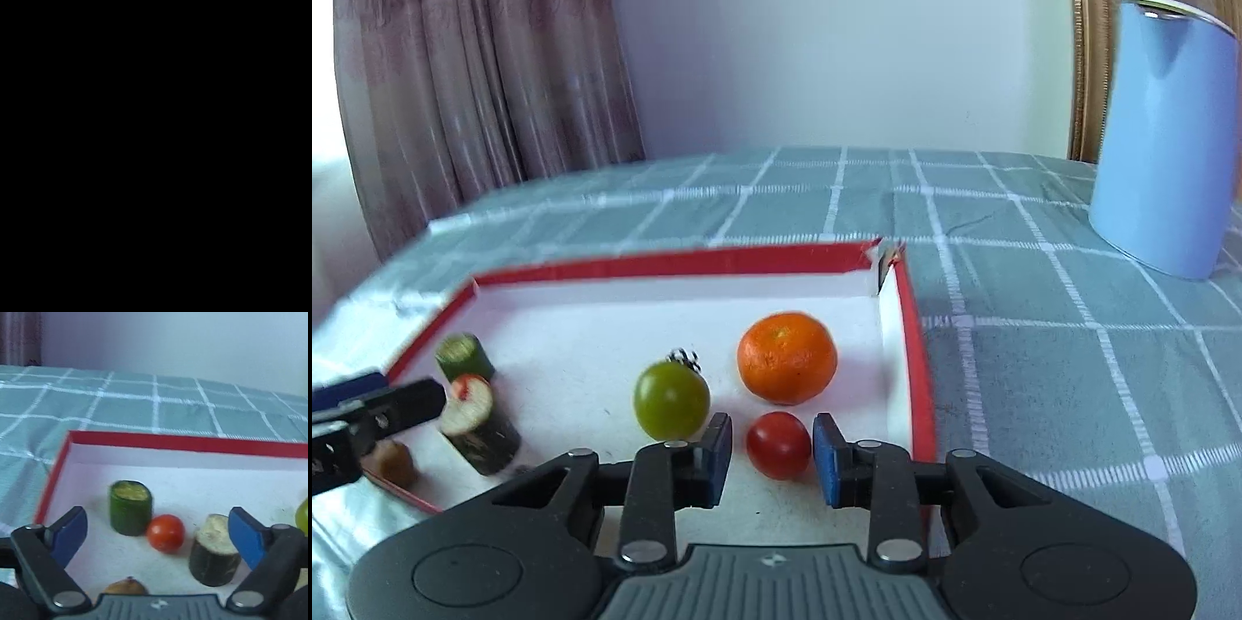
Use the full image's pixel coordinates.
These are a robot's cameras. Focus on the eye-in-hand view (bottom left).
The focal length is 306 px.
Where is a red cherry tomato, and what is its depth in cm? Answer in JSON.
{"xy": [166, 533], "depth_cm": 19.5}
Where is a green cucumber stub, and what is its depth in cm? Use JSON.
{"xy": [129, 508], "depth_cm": 20.6}
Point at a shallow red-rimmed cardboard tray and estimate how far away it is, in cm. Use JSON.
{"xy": [188, 443], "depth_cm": 30.5}
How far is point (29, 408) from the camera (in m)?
0.403
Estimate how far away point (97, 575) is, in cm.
17.9
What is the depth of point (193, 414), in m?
0.458
